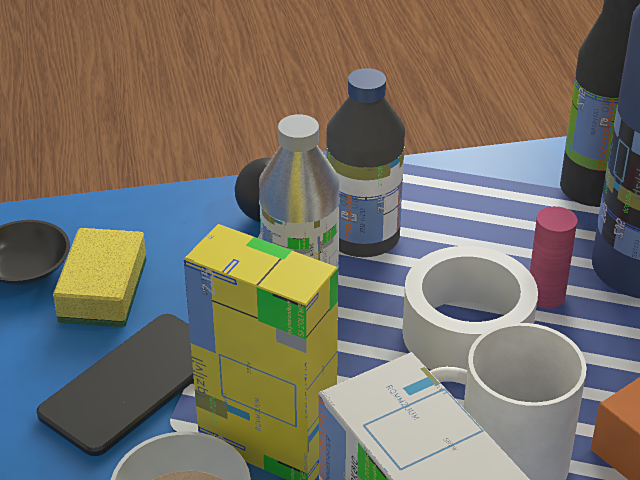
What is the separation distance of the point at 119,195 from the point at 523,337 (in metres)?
0.433

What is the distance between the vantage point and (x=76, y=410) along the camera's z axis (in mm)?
992

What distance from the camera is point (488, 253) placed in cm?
106.8

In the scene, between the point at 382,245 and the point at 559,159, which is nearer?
the point at 382,245

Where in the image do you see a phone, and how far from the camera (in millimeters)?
(122, 387), 1010 millimeters

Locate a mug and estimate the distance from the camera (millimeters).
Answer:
[525,377], 963 millimeters

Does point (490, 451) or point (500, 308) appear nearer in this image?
point (490, 451)

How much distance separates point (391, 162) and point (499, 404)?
27.1 centimetres

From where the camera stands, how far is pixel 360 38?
3072mm

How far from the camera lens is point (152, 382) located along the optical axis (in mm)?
1014

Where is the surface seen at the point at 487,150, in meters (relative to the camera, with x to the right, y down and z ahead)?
(0.157, -0.084, 1.260)

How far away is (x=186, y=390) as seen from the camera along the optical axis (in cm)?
101.9

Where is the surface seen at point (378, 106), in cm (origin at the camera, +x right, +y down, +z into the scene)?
(4.6, -10.6, 106.6)

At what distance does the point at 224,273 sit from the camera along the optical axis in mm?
856

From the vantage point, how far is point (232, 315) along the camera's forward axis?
875mm

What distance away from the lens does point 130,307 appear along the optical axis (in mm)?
1087

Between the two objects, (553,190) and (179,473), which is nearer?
(179,473)

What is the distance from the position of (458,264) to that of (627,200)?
14.1 centimetres

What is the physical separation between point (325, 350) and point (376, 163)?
0.236m
